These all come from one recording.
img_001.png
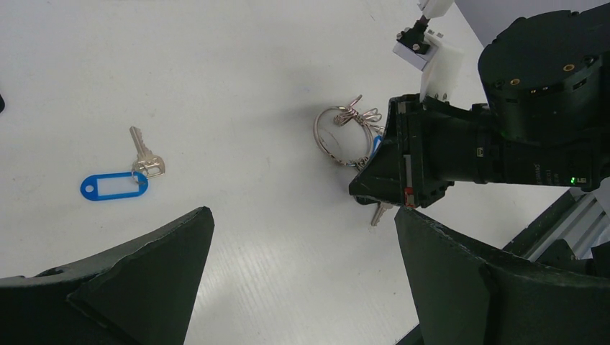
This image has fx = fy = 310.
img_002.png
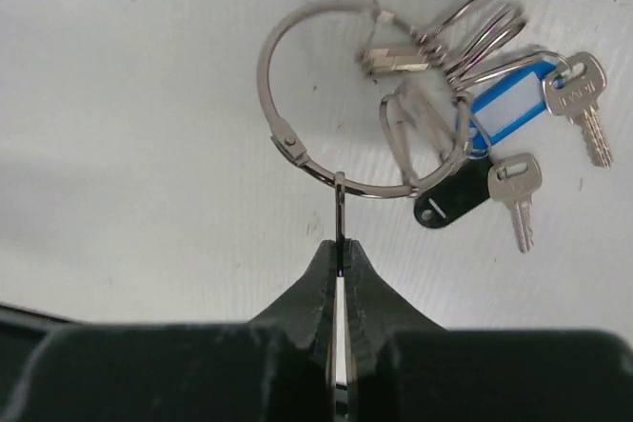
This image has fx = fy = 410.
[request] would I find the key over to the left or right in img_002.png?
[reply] right
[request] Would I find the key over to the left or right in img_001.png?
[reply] left
